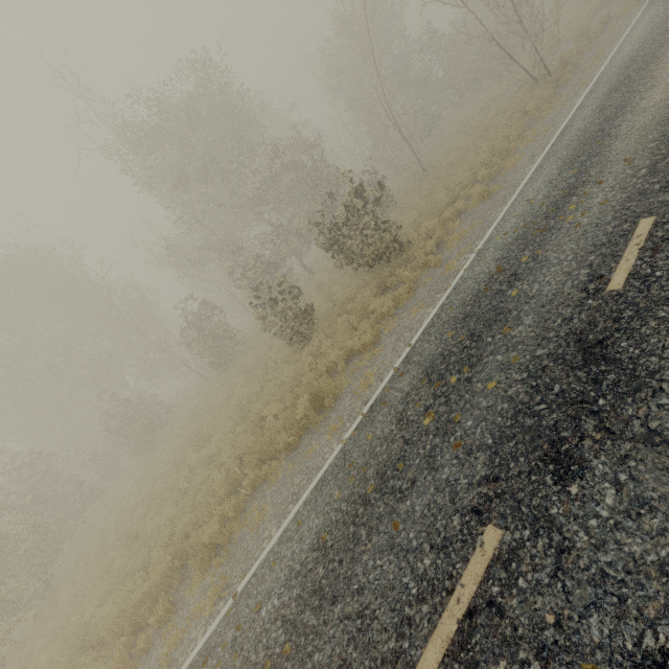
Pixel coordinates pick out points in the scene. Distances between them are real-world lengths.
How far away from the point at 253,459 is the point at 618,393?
26.0 ft

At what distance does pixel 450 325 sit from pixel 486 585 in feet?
15.0

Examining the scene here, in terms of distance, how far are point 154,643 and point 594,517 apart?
27.8ft

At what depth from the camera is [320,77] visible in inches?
1156

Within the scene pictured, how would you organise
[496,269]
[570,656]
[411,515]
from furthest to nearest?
[496,269] → [411,515] → [570,656]

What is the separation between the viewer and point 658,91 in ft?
24.1

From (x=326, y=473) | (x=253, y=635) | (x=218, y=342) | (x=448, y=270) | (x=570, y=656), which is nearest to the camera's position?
(x=570, y=656)

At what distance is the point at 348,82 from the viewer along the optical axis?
2738cm

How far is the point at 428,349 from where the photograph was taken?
22.3ft

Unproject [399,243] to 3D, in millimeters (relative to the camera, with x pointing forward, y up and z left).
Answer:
(12141, 3320, -2371)

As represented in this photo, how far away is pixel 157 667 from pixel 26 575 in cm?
1194

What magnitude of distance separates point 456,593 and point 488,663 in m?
0.56

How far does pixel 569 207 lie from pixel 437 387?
456 cm

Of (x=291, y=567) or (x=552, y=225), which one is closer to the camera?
(x=291, y=567)

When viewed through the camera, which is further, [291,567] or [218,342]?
[218,342]

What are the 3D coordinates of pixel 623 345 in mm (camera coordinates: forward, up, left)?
(3852, -126, -3328)

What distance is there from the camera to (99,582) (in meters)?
10.9

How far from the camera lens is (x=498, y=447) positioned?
4.07 metres

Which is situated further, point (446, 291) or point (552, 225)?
point (446, 291)

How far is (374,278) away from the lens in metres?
13.1

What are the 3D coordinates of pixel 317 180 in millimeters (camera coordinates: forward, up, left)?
(21266, 9802, 1097)

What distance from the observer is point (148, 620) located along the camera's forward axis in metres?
6.96

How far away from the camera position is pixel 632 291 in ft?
14.0
